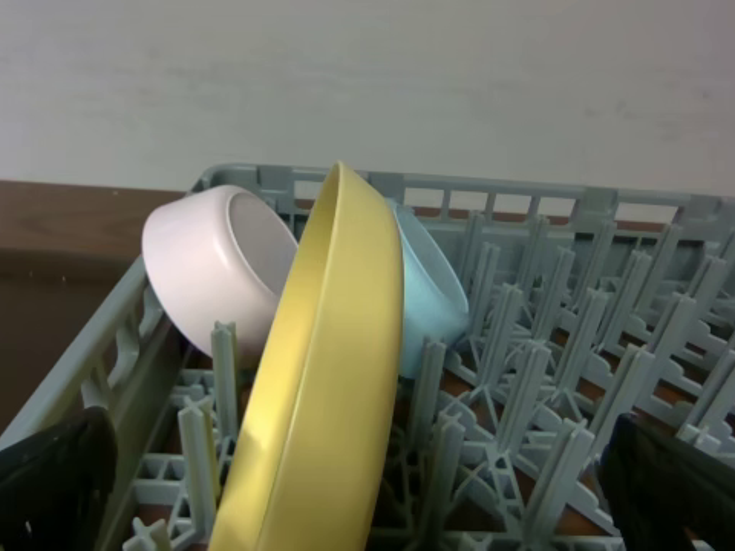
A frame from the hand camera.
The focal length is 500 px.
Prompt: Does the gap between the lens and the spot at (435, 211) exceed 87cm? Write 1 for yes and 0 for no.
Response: 0

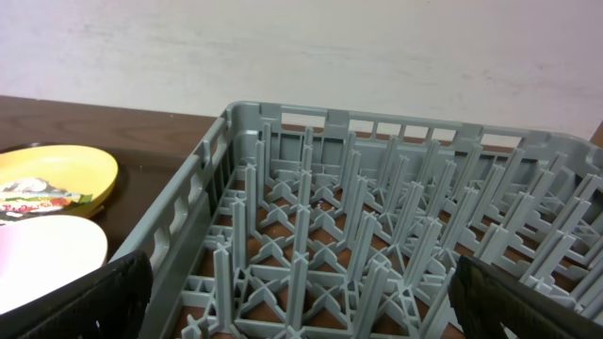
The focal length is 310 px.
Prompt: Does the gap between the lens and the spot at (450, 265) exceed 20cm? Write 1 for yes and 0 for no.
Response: 1

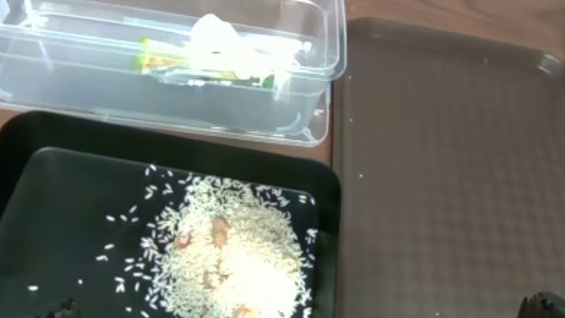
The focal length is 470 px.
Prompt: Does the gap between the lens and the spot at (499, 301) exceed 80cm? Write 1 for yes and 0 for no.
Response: 0

